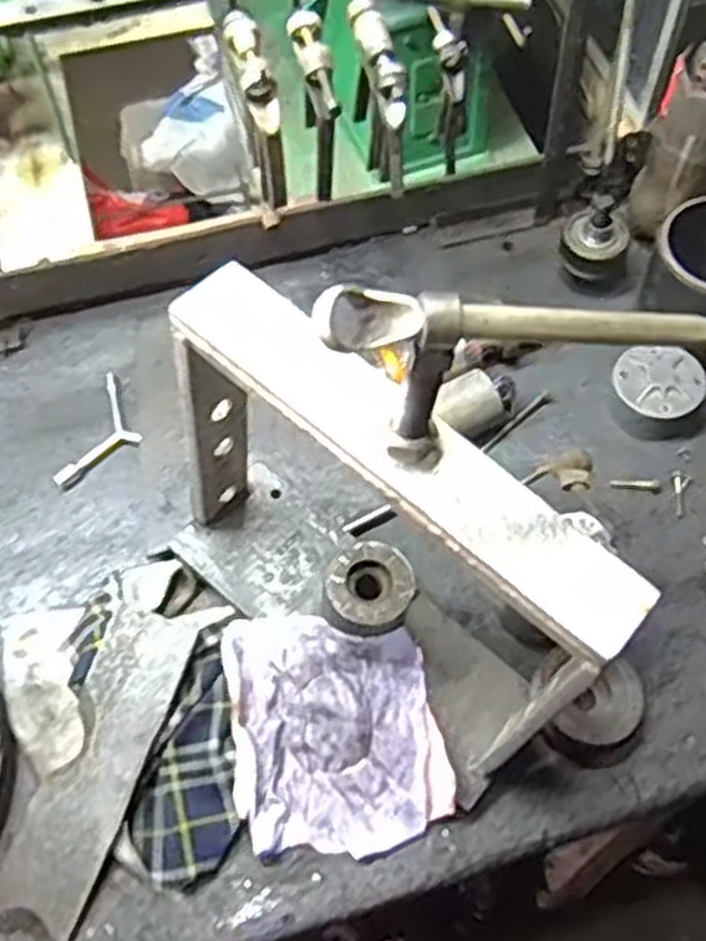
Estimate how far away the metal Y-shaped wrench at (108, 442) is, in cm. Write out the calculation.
Edge pixels: (117, 375), (58, 489)
Actual size across the view ≈ 11.4 cm
Size in the image = √((117 - 58)² + (489 - 375)²) = 128 px
Focal length ≈ 930 px
Distance = focal length × actual size / size in the image = 930 × 11.4 / 128 = 82.8 cm
